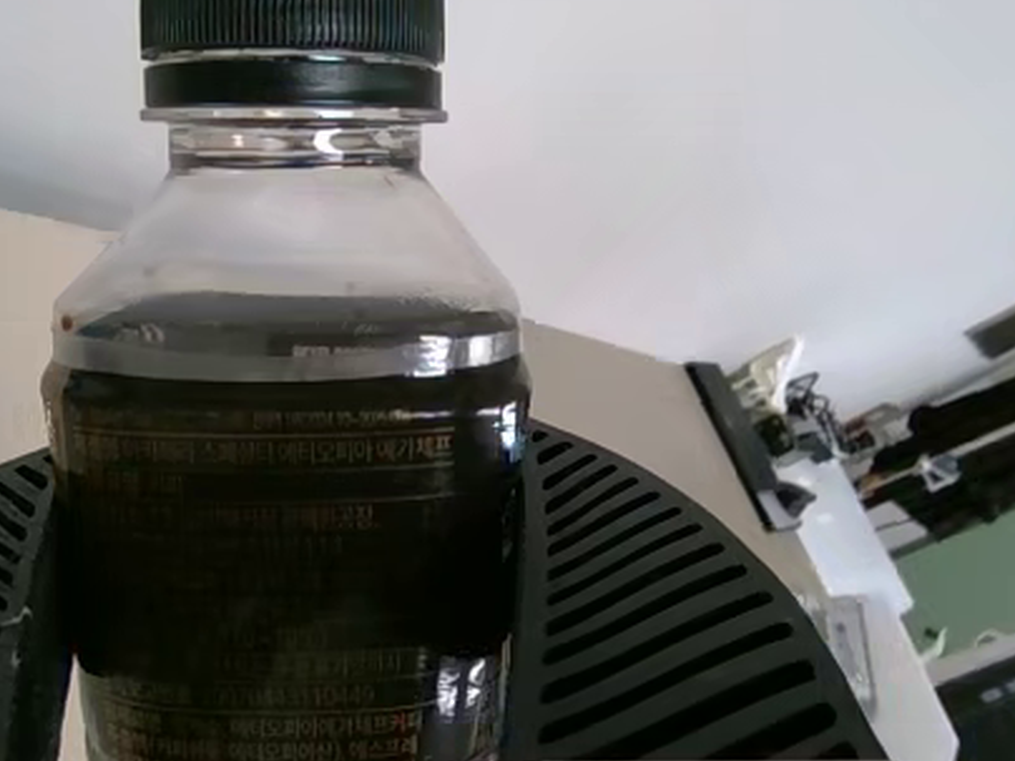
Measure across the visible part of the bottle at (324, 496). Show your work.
Actual size ≈ 5.3 cm
Edges: (56, 496), (521, 496)
Apparent size = 521 - 56 = 465 px
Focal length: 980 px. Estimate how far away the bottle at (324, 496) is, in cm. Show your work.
Distance = focal length · actual size / apparent size = 980 · 5.3 / 465 = 11.2 cm
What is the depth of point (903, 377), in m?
1.867
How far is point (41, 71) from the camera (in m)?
0.676
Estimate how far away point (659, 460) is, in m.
1.266
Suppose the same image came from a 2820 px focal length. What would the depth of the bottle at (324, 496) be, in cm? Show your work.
Distance = focal length · actual size / apparent size = 2820 · 5.3 / 465 = 32.1 cm
